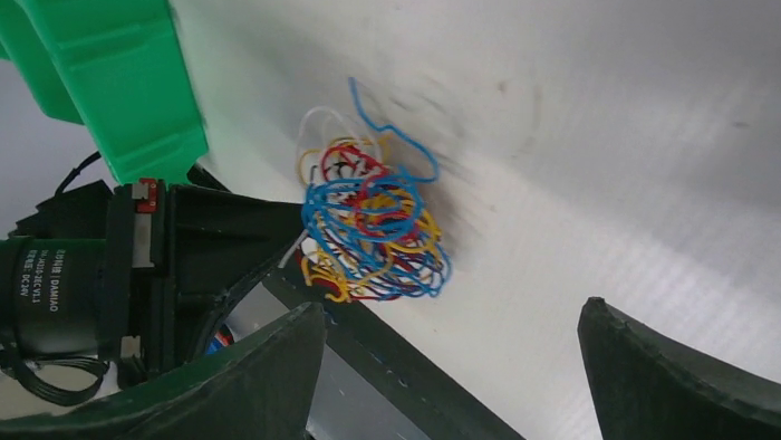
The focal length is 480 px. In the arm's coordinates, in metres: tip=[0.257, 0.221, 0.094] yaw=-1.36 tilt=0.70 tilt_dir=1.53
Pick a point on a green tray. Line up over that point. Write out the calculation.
Green tray: pixel (102, 31)
Where the gripper would land: (570, 189)
Gap right in the image: about -0.315 m
Gap up in the image: about 0.012 m
Image right, in the arm's axes = (cos(yaw), sin(yaw)) = (cos(-1.36), sin(-1.36)) = (0.209, -0.978)
Image up, in the arm's axes = (-sin(yaw), cos(yaw)) = (0.978, 0.209)
Move = gap right * image right + gap up * image up = -0.315 * (0.209, -0.978) + 0.012 * (0.978, 0.209) = (-0.054, 0.311) m
Target = tip + move = (0.257, 0.221) + (-0.054, 0.311) = (0.203, 0.532) m
Length of the move = sqrt((-0.054)^2 + 0.311^2) = 0.316 m
Lined up before moving (within 0.02 m)? 0.316 >= 0.02, so no
